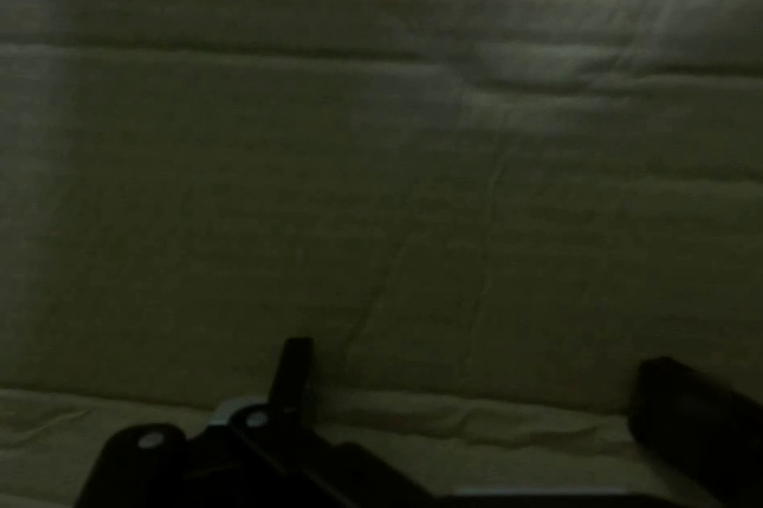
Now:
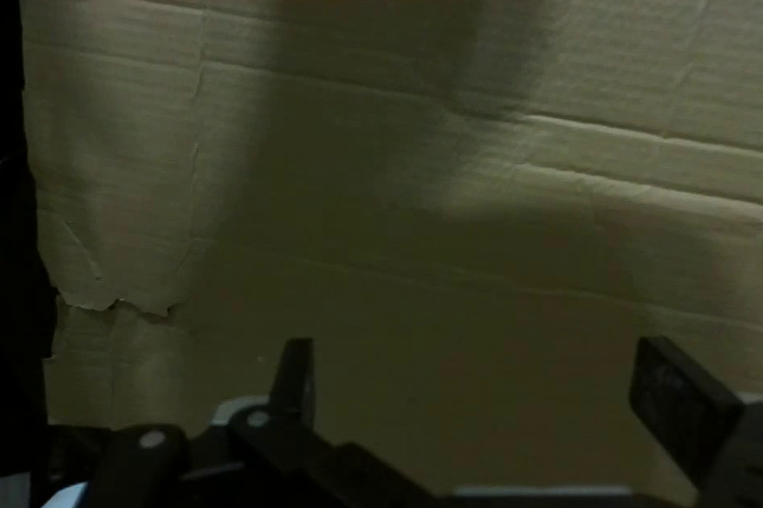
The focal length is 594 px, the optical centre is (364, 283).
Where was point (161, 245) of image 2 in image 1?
out of view
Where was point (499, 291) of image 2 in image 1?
[724, 212]
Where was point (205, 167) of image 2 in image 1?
[21, 183]
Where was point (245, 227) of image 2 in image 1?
[139, 279]
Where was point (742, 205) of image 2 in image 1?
out of view
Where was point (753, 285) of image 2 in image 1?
out of view
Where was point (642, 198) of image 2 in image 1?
out of view
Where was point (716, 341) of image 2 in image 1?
out of view
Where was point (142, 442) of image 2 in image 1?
on the gripper
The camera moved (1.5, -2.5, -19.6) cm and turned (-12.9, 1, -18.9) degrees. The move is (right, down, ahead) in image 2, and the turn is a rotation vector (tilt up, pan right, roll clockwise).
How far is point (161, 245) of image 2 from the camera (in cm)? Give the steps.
Same point in image 1: out of view, so can't triangulate
Estimated depth ~ 37.2 cm
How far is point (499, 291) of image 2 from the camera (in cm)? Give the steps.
Same point in image 1: (724, 212)
Lens distortion: small
Without the rotation = (724, 212) rotated by (12.9, -1, 18.9) degrees = (746, 199)
Shift in x = 746 - 499 = 247 px
Pixels from centre = 746 - 364 = 382 px
Depth = (focal length * move right - pixels from centre * move ahead) / shift = (594 * 1.5 - 382 * (-19.6)) / 247 = (891 - (-7487.2)) / 247 = 8378.2 / 247 = 33.9 cm
